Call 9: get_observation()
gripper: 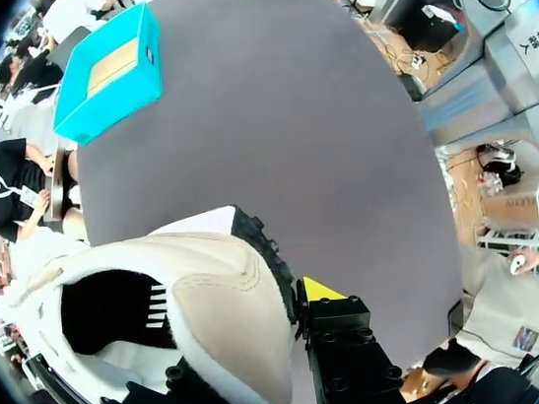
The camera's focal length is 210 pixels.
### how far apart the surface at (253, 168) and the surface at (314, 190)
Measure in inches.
about 5.1 in

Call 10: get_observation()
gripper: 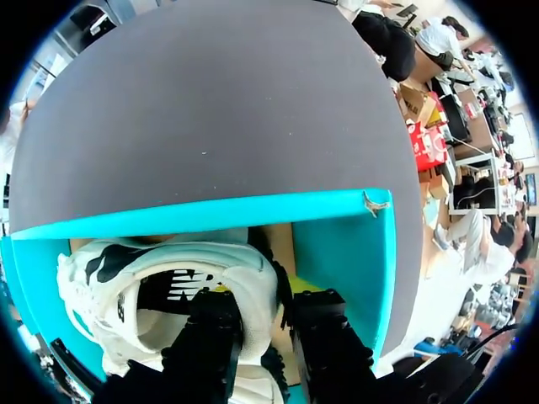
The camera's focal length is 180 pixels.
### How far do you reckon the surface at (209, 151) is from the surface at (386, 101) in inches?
about 11.7 in

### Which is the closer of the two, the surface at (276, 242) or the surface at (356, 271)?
the surface at (356, 271)

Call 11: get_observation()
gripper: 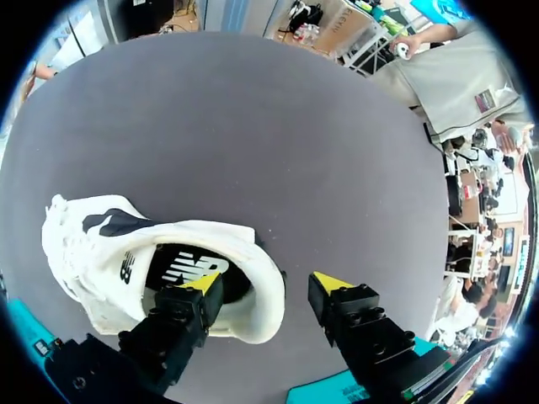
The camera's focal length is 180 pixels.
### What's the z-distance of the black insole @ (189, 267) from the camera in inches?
about 5.3 in

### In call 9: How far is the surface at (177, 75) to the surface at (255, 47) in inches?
about 8.5 in

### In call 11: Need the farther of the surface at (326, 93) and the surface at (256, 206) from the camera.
the surface at (326, 93)

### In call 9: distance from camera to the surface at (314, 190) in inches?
about 16.5 in

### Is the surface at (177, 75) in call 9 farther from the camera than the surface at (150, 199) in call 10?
yes

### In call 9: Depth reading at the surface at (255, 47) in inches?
about 17.4 in

